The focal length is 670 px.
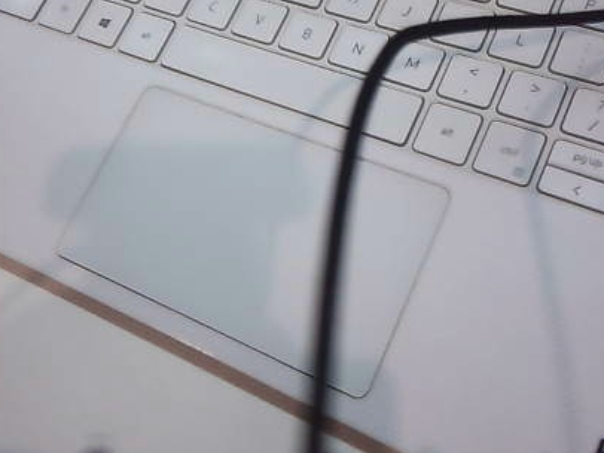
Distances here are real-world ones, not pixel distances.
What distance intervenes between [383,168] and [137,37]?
10.5cm

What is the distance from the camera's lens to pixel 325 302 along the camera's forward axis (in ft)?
0.67

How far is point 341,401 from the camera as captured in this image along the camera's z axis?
195 mm

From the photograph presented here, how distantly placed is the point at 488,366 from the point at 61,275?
0.14 meters

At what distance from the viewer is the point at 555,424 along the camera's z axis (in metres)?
0.18

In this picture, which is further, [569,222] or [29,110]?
[29,110]

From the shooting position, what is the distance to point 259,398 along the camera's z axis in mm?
205

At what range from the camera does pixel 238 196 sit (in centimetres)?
21.8

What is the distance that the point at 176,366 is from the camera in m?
0.21

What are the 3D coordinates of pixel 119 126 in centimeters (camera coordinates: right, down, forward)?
(-6.4, -3.5, 23.5)

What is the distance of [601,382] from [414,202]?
0.228 ft

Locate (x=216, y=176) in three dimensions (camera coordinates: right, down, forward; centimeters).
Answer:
(-2.8, -1.7, 22.2)

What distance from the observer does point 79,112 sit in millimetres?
240

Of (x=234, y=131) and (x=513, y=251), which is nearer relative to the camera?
(x=513, y=251)

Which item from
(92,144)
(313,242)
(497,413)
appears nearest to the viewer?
(497,413)

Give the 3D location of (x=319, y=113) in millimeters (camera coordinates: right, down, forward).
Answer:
(6, -37, 221)

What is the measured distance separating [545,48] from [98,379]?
0.17 m

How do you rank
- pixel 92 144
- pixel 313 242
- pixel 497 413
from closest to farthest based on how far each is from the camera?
pixel 497 413, pixel 313 242, pixel 92 144

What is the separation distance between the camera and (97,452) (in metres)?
0.21

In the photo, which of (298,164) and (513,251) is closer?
(513,251)

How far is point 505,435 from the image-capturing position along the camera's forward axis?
18.5 centimetres

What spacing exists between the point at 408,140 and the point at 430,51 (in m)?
0.03

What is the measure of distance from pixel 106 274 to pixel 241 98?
0.243 feet
